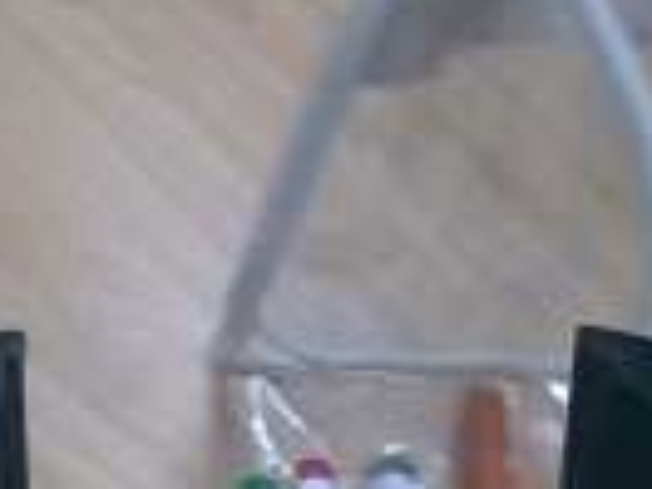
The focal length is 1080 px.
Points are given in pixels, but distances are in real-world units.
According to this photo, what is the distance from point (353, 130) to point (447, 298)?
0.159 meters

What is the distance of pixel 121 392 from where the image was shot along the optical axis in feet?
1.181

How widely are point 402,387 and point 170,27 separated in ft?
0.665

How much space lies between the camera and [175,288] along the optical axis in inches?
15.46

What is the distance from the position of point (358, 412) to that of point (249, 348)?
0.144 feet

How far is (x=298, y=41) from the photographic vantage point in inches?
19.43

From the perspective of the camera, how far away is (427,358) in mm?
388

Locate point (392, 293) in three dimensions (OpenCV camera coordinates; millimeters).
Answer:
(24, 19, 407)

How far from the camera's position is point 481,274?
0.421 meters

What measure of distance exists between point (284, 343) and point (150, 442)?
0.061 metres

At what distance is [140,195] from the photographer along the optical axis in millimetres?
419

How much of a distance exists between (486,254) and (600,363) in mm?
337

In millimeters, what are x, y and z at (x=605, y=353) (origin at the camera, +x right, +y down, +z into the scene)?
(23, 9, 93)

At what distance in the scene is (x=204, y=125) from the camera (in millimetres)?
449

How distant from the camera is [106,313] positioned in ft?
1.246

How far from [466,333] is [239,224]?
0.095 metres

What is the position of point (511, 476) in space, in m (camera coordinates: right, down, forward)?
(0.061, 0.078, 0.363)

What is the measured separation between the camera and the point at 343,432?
367mm
